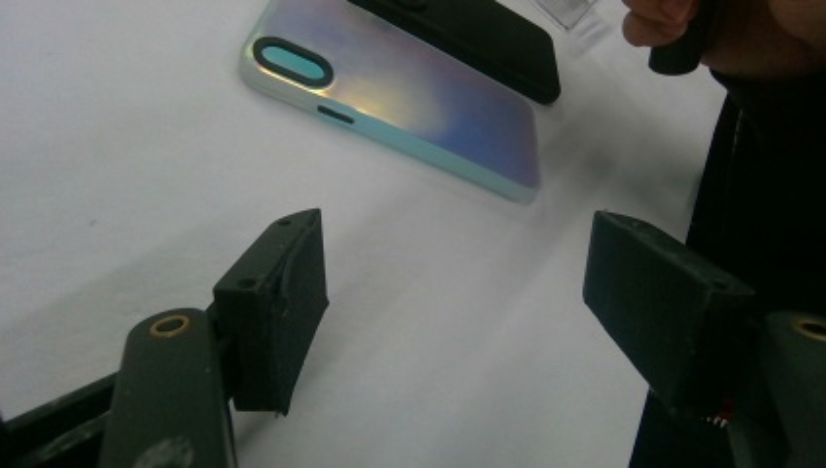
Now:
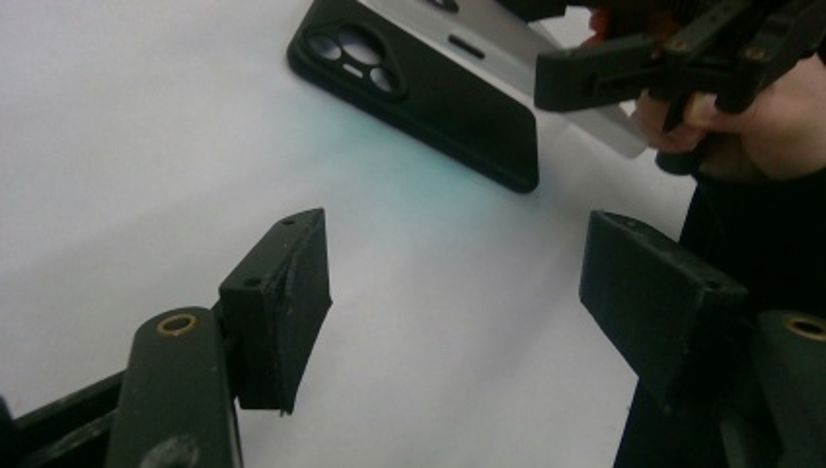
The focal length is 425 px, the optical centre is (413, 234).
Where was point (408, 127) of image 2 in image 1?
[430, 37]
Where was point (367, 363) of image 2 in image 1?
[409, 228]
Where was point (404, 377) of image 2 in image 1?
[445, 243]
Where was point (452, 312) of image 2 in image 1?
[487, 195]
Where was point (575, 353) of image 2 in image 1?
hidden
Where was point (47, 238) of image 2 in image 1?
[106, 95]
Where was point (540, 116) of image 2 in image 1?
[556, 42]
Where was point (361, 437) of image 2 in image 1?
[409, 289]
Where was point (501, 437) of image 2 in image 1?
[545, 306]
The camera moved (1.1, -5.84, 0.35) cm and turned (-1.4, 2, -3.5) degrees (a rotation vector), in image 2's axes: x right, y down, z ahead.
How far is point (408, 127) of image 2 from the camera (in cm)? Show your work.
Match in image 1: (430, 37)
Lens distortion: small
Corrected for the turn = (430, 37) rotated by (1.4, -2, 3.5) degrees = (428, 25)
Disparity in y = 25 - 127 = -102 px
Pixels from centre = 25 - 234 = -209 px
Depth = (focal length * move down - pixels from centre * move ahead) / disparity = (425 * (-5.84) - (-209) * 0.35) / (-102) = (-2482 - (-73.15)) / (-102) = -2408.85 / (-102) = 23.6 cm
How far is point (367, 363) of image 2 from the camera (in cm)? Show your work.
Match in image 1: (409, 228)
Lens distortion: small
Corrected for the turn = (409, 228) rotated by (1.4, -2, 3.5) degrees = (395, 217)
Disparity in y = 217 - 363 = -146 px
Pixels from centre = 217 - 234 = -17 px
Depth = (focal length * move down - pixels from centre * move ahead) / disparity = (425 * (-5.84) - (-17) * 0.35) / (-146) = (-2482 - (-5.95)) / (-146) = -2476.05 / (-146) = 17.0 cm
